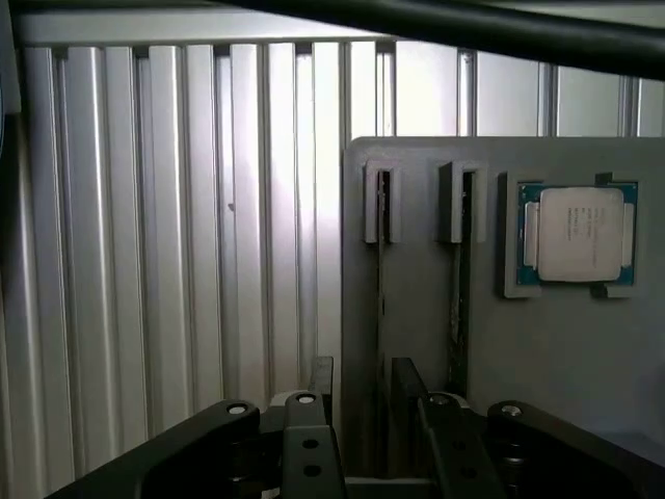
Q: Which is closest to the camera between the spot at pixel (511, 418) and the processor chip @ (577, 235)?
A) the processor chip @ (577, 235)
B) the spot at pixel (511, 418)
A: B) the spot at pixel (511, 418)
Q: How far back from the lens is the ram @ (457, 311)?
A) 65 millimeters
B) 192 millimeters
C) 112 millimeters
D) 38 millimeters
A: B) 192 millimeters
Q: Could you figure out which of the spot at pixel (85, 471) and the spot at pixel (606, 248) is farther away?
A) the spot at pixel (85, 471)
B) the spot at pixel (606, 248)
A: A) the spot at pixel (85, 471)
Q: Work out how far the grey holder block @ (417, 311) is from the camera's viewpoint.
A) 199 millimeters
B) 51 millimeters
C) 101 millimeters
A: A) 199 millimeters
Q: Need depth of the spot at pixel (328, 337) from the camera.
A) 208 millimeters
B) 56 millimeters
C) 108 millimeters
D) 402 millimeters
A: A) 208 millimeters
